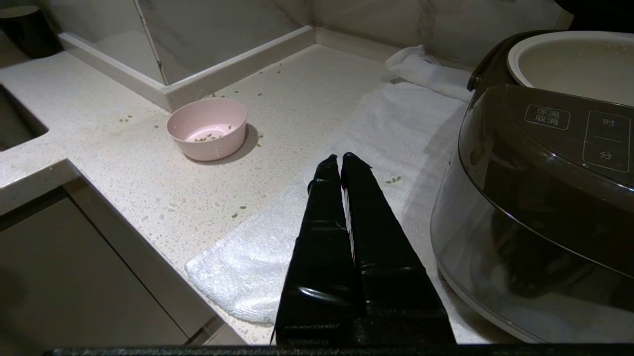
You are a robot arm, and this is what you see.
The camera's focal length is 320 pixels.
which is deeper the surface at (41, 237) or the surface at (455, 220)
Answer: Looks like the surface at (41, 237).
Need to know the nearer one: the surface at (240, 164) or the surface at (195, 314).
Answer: The surface at (240, 164) is nearer the lens.
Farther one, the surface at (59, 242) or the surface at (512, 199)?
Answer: The farther one is the surface at (59, 242).
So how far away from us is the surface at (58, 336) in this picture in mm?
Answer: Somewhere near 633 mm.
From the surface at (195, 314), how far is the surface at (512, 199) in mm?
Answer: 982 mm or so.
